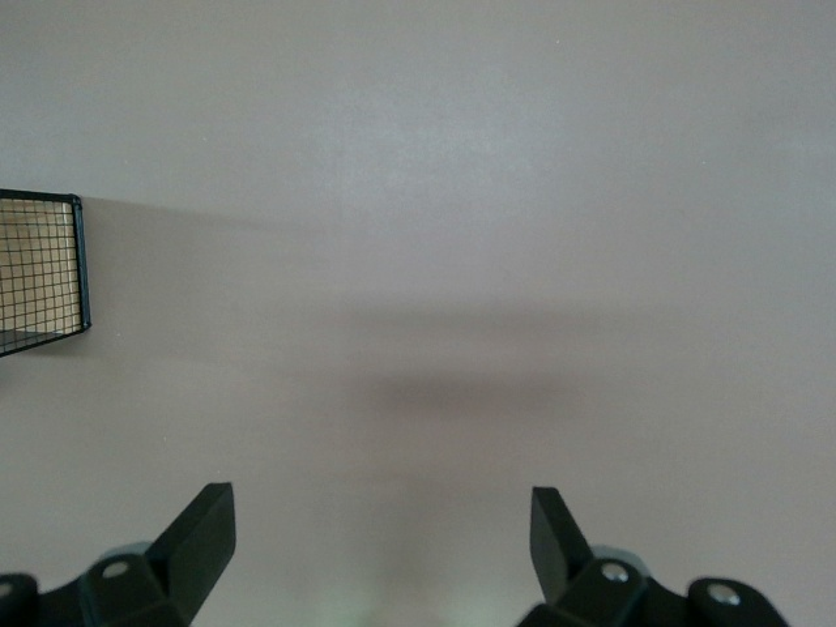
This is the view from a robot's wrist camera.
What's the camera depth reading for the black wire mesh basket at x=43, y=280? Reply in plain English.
The distance from the camera to the black wire mesh basket at x=43, y=280 is 21.2 inches.

